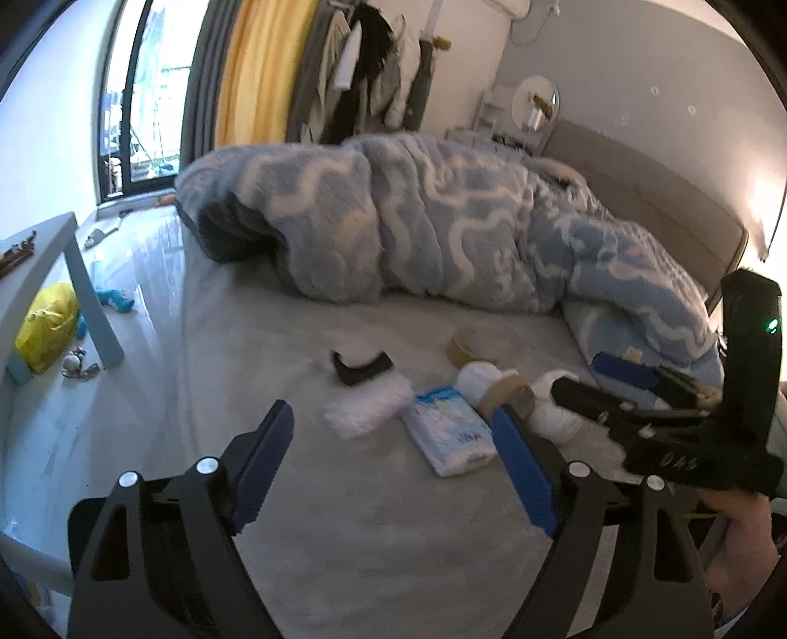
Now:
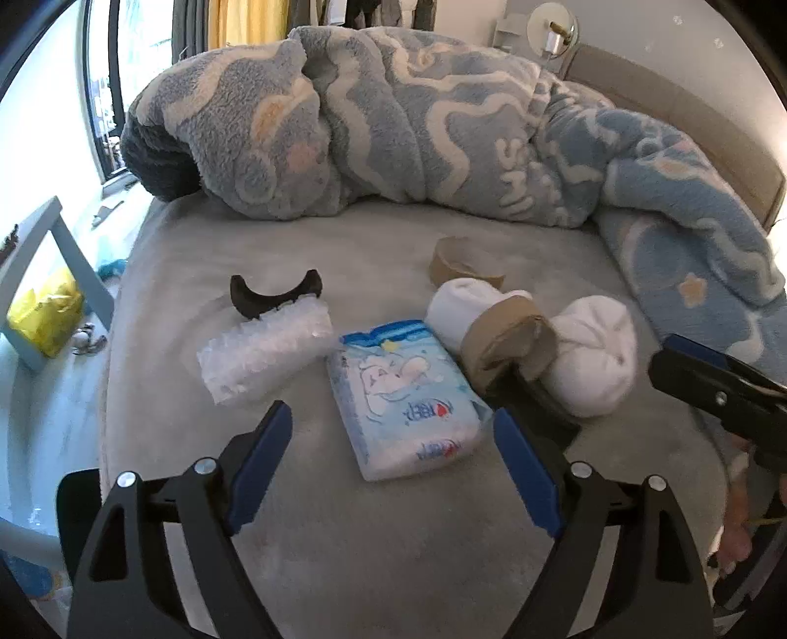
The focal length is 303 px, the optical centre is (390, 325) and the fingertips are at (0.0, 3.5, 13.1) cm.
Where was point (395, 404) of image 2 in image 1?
[452, 434]
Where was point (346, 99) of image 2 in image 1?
[394, 214]
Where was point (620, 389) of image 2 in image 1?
[573, 426]
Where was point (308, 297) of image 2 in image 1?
[394, 372]
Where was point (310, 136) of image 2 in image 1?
[371, 244]
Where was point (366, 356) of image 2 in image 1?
[428, 408]
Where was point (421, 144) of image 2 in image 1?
[444, 256]
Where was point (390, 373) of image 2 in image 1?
[444, 417]
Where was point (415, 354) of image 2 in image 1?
[455, 407]
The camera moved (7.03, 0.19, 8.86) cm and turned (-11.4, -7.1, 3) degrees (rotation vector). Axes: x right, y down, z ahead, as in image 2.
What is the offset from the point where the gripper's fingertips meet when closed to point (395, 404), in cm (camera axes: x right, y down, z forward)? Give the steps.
Match in image 1: (452, 434)
Lens distortion: small
Corrected for the turn = (452, 434) rotated by (11.4, 7.1, -3) degrees = (492, 368)
Parallax in x = 492 - 395 = 97 px
Pixels from centre = 492 - 390 = 102 px
Depth = (focal length × move right - pixels from centre × move ahead) / parallax = (303 × 7.03 - 102 × 8.86) / 97 = (2130.09 - 903.72) / 97 = 1226.37 / 97 = 12.6 cm
Right of the camera = (x - centre x) × depth / focal length = (395 - 390) × 12.6 / 303 = 0.2 cm
Down from the camera = (y - centre y) × depth / focal length = (404 - 325) × 12.6 / 303 = 3.3 cm
Offset = (right, down, depth) - fingertips = (0.2, 3.3, 12.6) - (0.0, 3.5, 13.1) = (0.2, -0.2, -0.5) cm
If I closed now, would that point be between the fingertips? yes
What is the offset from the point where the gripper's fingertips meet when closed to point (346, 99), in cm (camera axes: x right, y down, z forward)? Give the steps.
Match in image 1: (394, 214)
Lens distortion: too large to triangulate
Depth by eye ≈ 19.1 cm
Right of the camera ≈ -3.6 cm
Down from the camera ≈ -18.2 cm
Offset = (right, down, depth) - fingertips = (-3.6, -18.2, 19.1) - (0.0, 3.5, 13.1) = (-3.6, -21.7, 6.0) cm
If I closed now, would that point be between the fingertips? no
